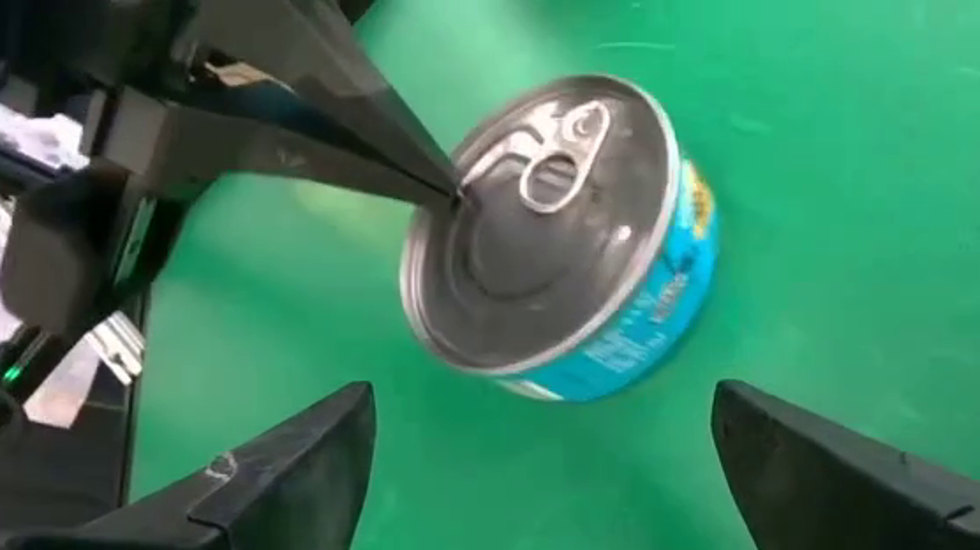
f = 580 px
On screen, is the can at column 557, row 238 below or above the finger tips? Above.
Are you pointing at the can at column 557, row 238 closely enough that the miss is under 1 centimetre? No
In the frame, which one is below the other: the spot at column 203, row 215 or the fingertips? The fingertips.
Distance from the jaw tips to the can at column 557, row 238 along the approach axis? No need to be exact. 4 centimetres.
